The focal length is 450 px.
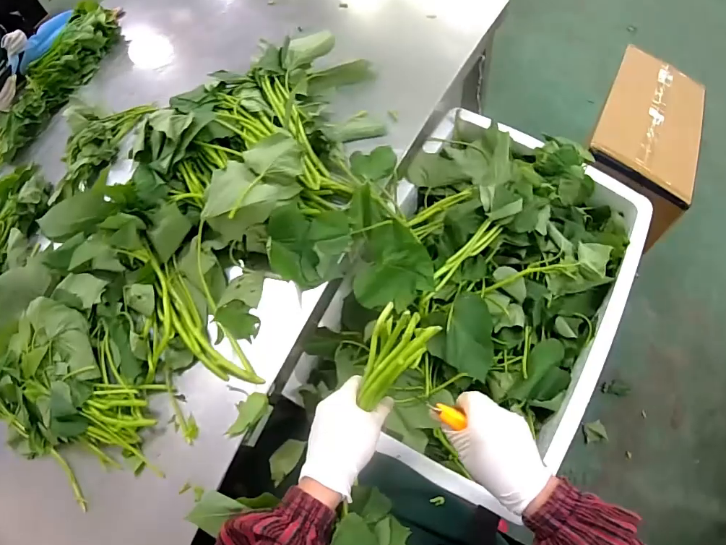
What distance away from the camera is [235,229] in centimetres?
51.1

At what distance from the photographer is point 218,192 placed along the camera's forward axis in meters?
0.477

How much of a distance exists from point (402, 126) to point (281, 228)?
0.253m

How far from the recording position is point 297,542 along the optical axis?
0.969 ft

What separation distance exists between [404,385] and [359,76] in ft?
1.623

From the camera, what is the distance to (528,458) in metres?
0.366

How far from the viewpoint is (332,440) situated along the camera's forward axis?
1.265 feet

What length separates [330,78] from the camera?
672 mm

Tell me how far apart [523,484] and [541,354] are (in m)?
0.309

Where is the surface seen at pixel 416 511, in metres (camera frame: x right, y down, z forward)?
(0.057, 0.253, 0.423)

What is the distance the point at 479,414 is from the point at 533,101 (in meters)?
1.492

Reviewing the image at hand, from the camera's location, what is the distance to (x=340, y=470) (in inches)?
14.07

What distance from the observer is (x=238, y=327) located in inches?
19.80

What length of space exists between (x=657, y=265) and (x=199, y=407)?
135.4 cm

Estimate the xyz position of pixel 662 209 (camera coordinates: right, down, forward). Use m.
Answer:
(0.711, -0.180, 0.886)

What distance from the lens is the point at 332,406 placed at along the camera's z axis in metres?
0.410

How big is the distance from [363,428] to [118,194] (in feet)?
1.355

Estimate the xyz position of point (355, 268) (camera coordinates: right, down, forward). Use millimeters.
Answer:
(-11, -6, 617)
